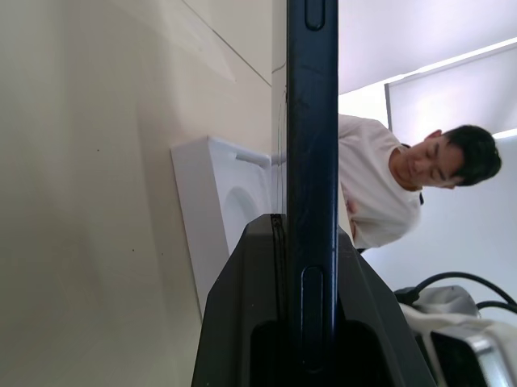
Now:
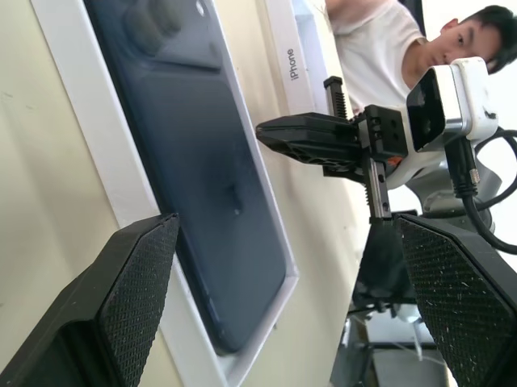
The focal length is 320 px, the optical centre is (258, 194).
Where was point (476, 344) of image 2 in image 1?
on the gripper
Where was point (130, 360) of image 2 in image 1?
on the gripper
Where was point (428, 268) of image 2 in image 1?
on the gripper
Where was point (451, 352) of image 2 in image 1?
on the gripper
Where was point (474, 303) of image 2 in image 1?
on the gripper
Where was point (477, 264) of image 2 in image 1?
on the gripper
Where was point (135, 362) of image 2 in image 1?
on the gripper
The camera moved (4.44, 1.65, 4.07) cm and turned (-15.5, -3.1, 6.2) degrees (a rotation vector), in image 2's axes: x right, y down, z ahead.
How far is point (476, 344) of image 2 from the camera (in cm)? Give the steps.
Same point in image 1: it moves with the camera, so can't triangulate
Estimated depth ≈ 6.5 cm
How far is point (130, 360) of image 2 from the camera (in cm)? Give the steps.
Same point in image 1: it moves with the camera, so can't triangulate
Estimated depth ≈ 6.6 cm
